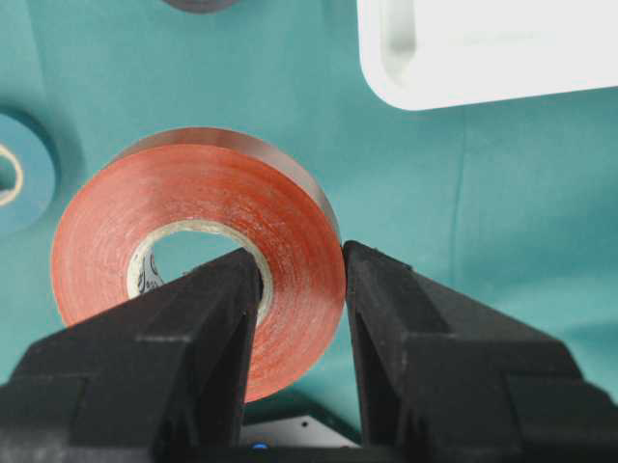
the point at (440, 62) / the orange-red tape roll @ (194, 206) distance (centimeters) = 27.0
closest to lens, the orange-red tape roll @ (194, 206) or the point at (256, 32) = orange-red tape roll @ (194, 206)
the point at (312, 209) range from camera (centimeters) = 14.0
sensor-to-point at (67, 353) distance (centimeters) = 8.5
measured depth of the point at (440, 62) (centimeters) = 36.9
the point at (269, 412) camera distance (centimeters) = 44.5
the point at (23, 32)-the point at (435, 161) closer to camera = point at (23, 32)
